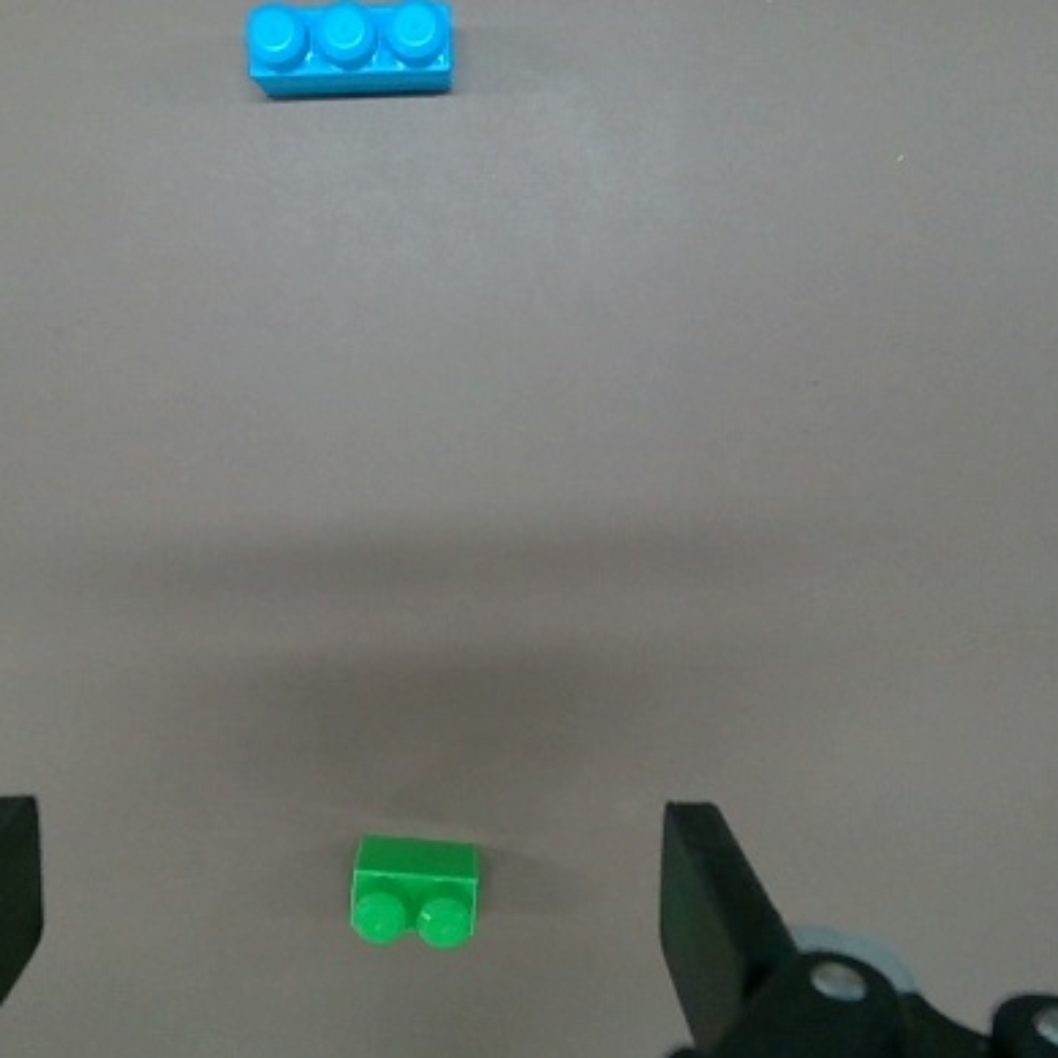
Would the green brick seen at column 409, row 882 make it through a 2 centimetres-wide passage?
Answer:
No
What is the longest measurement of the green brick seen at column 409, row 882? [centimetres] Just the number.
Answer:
6.2
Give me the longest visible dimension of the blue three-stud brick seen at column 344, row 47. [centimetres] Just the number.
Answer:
9.1
